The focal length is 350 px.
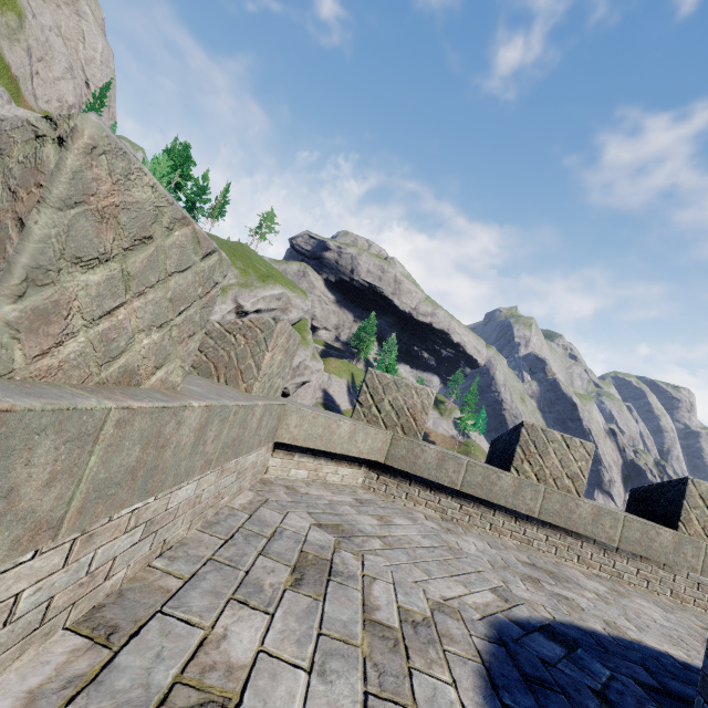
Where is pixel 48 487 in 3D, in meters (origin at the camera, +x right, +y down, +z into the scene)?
(-1.04, 0.45, 1.21)

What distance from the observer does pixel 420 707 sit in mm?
1827

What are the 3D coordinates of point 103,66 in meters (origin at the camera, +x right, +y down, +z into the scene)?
(-41.69, -47.77, 58.91)

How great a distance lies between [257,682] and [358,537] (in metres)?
2.31

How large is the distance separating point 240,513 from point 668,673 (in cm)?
413

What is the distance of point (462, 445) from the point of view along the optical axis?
2997 inches

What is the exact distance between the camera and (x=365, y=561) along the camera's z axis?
3.28m

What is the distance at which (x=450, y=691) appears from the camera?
2.00 m

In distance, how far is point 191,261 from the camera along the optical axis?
81.1 inches

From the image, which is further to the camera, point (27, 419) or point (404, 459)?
point (404, 459)

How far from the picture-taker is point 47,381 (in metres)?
1.39

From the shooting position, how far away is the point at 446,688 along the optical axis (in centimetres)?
201

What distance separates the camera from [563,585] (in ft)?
15.1

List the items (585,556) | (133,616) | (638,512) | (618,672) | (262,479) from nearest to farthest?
(133,616) → (618,672) → (262,479) → (585,556) → (638,512)

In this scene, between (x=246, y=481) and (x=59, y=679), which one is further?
(x=246, y=481)

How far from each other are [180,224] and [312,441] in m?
3.73

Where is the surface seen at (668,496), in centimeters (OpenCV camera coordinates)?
(579, 262, 652)

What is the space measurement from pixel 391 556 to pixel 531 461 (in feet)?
13.0

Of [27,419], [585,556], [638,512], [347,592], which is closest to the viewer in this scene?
[27,419]

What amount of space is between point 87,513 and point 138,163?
1.48m

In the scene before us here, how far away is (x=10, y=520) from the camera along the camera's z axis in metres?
1.10

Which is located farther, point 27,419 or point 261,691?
point 261,691

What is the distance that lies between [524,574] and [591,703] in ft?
7.65
